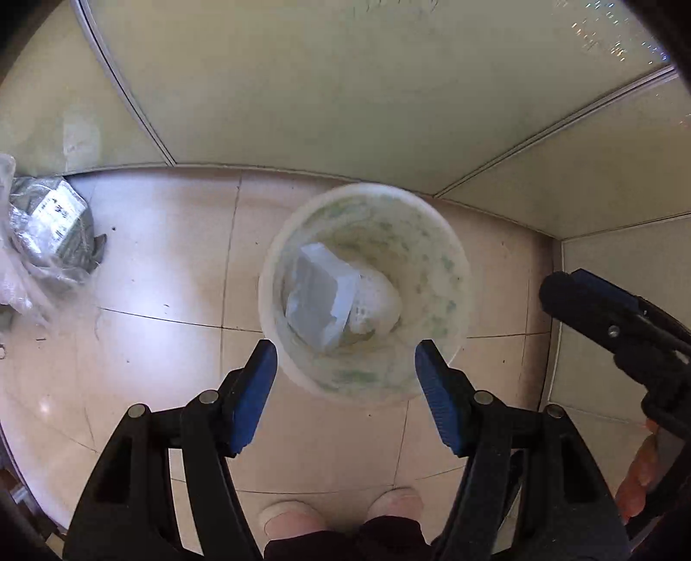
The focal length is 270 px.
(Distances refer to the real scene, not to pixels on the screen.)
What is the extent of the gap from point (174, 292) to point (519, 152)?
17.96 inches

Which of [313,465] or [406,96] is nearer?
[406,96]

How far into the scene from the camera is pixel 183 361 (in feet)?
1.018

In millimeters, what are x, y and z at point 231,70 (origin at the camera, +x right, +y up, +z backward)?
(-87, 157, -141)

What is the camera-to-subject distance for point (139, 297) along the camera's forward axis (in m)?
0.299

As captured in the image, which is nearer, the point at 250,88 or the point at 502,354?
the point at 250,88

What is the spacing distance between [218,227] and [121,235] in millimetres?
169

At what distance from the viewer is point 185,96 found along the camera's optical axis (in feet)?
0.528

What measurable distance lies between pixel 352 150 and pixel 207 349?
1.028 feet

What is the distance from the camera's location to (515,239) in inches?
18.46

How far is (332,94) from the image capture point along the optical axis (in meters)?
0.177

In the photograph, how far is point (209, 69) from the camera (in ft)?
0.441

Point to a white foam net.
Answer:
(375, 303)

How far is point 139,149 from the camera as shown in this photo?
9.10 inches

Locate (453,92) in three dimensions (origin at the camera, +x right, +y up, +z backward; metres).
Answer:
(0.082, 0.142, -0.155)

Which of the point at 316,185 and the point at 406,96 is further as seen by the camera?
the point at 316,185

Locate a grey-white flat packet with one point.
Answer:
[321,293]

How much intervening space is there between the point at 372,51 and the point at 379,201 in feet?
0.420

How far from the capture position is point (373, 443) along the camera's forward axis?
0.377 metres
